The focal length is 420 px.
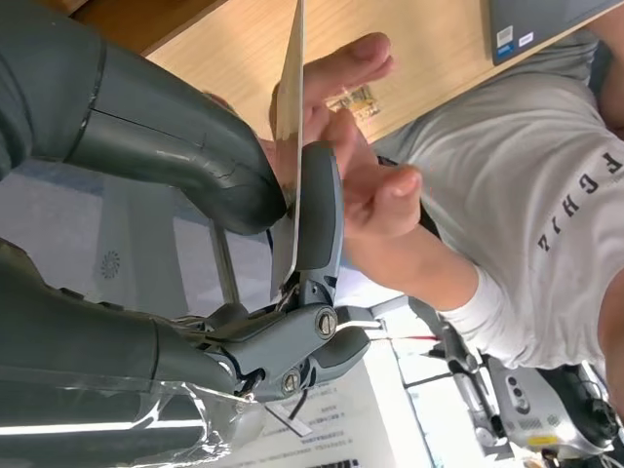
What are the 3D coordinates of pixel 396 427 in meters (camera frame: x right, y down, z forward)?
(1.075, 2.503, 5.466)

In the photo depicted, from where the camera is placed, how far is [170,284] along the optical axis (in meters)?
1.365

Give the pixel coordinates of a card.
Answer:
[290, 146]

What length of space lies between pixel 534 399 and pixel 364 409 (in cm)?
411.3

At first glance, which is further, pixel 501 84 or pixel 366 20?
pixel 501 84

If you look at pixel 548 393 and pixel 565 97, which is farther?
pixel 548 393

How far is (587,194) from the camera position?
2.098 ft

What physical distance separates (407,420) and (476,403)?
417.6 centimetres

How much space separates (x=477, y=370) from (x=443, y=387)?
4.250 m

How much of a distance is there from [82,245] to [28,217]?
40.9 cm

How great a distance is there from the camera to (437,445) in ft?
18.458

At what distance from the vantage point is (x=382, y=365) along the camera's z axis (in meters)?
5.853

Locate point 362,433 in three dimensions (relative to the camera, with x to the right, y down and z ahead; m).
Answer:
(0.622, 2.524, 5.321)

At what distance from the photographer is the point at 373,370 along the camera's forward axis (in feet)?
18.614

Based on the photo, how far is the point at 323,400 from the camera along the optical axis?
18.648 feet

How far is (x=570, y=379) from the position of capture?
5.321ft

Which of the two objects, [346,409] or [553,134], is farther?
[346,409]

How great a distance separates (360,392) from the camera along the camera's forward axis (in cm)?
549.4
